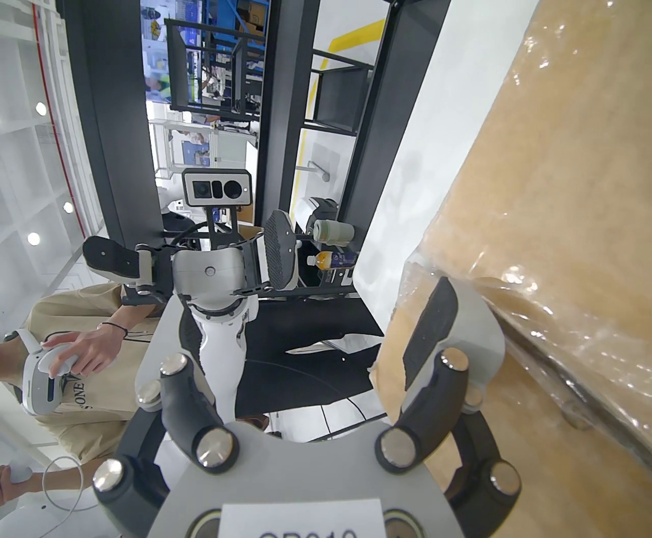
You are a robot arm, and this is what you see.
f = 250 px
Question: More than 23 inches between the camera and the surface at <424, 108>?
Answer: no

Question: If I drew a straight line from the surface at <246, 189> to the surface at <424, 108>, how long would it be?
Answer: About 11.5 inches, straight-line.

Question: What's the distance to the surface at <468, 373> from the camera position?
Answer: I'd say 2.7 inches.

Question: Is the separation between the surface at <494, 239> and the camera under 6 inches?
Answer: yes

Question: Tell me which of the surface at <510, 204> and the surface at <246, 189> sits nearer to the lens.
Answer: the surface at <510, 204>

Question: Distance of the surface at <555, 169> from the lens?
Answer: The camera is 3.2 inches from the surface at <555, 169>.

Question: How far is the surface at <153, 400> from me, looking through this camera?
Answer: That's 2.8 inches.

